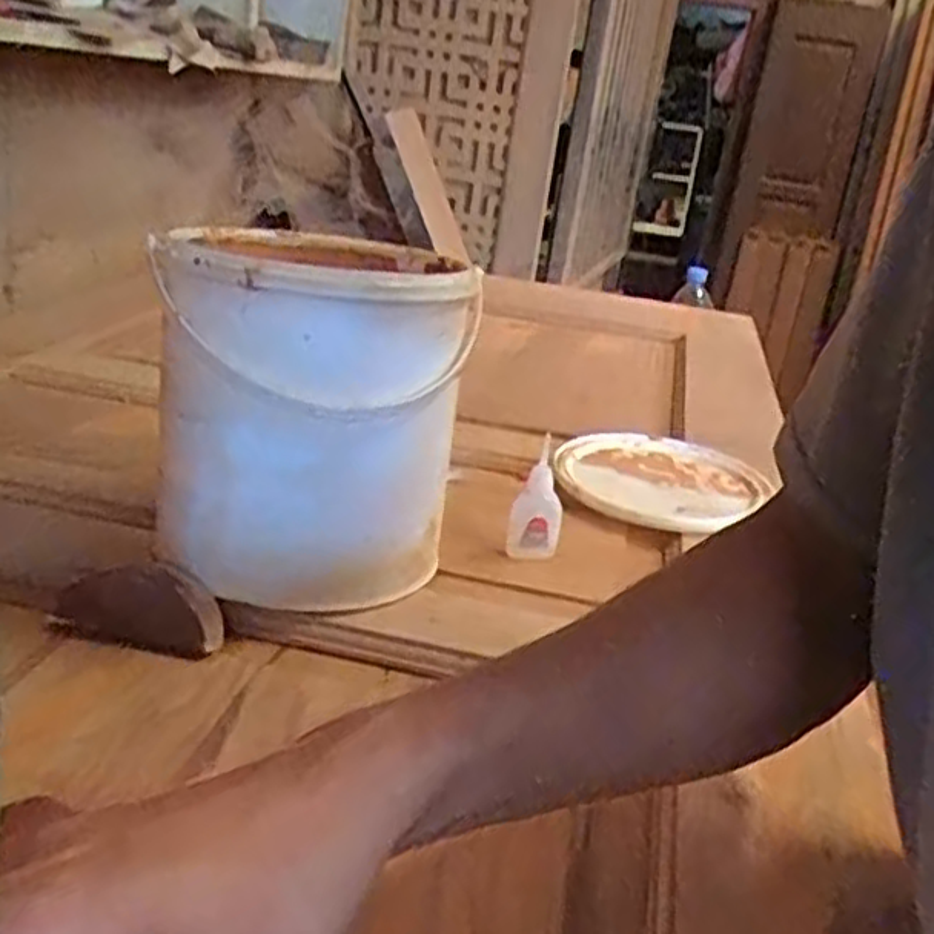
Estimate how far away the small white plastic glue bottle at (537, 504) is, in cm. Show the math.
Edge pixels: (547, 433), (529, 559)
True size ≈ 8.3 cm
Size in the image = √((547 - 529)² + (559 - 433)²) = 127 px
Focal length ≈ 950 px
Distance = focal length × true size / size in the image = 950 × 8.3 / 127 = 62.1 cm
